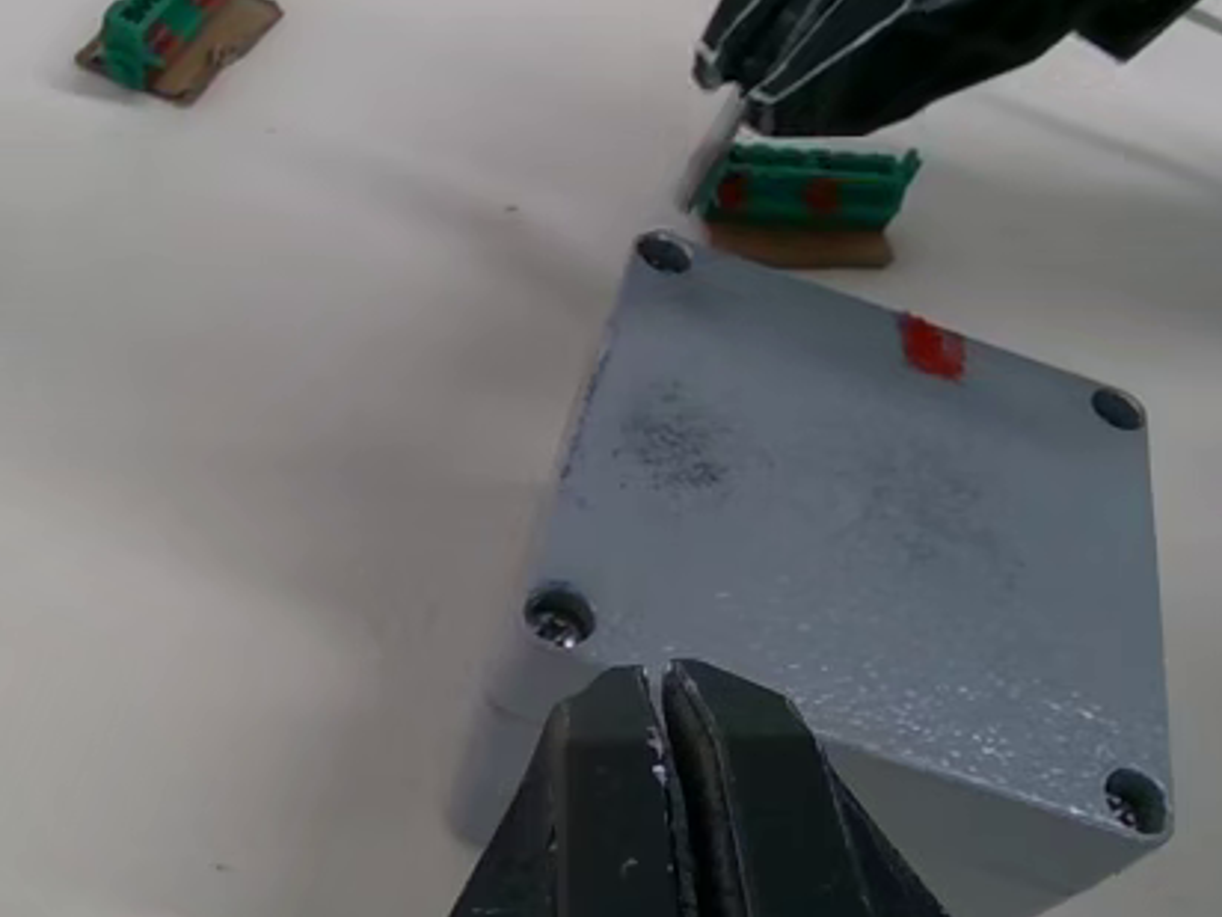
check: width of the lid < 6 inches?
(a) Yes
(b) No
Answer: (a)
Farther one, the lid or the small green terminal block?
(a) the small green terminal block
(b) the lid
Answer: (a)
